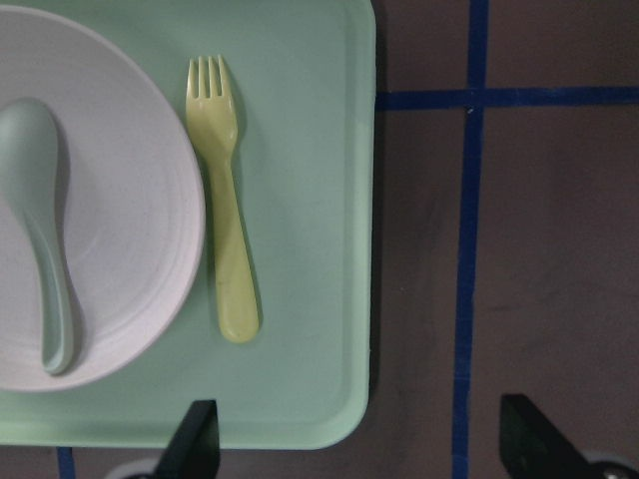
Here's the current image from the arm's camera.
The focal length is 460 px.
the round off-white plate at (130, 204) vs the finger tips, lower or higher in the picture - higher
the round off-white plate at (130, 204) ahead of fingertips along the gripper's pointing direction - 4.0 inches
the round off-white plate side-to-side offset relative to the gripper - 4.6 inches to the left
